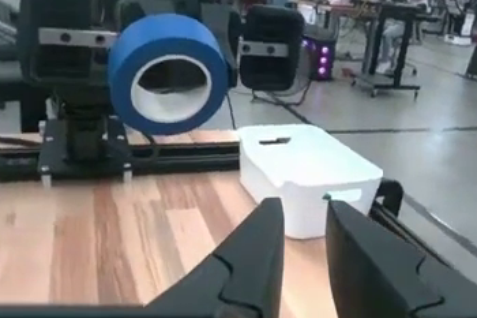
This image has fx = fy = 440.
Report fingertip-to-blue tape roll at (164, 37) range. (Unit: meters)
0.135 m

